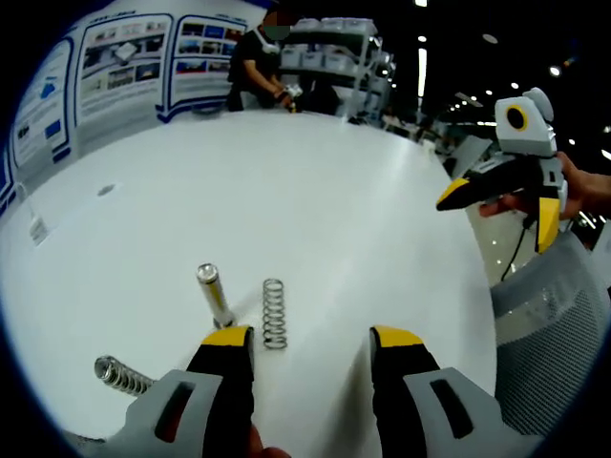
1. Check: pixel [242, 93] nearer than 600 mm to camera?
No.
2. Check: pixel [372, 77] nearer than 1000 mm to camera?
No.
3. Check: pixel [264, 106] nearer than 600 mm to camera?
No.
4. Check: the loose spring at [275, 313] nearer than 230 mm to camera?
Yes.
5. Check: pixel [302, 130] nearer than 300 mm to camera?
No.
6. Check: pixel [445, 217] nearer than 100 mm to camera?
No.
